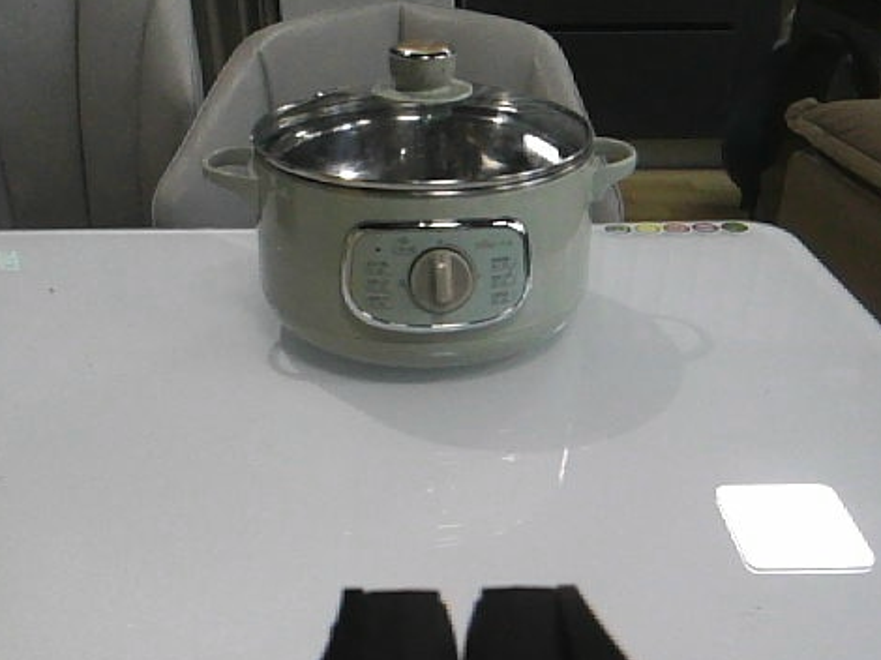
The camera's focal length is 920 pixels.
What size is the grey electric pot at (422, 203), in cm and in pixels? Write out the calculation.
Real span ~ 25.5 cm
Edge pixels: (253, 132), (580, 296)
Span in the image = sqrt((580 - 253)**2 + (296 - 132)**2) = 366 px
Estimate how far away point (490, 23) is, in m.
1.005
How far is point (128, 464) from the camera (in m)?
0.558
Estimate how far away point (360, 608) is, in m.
0.113
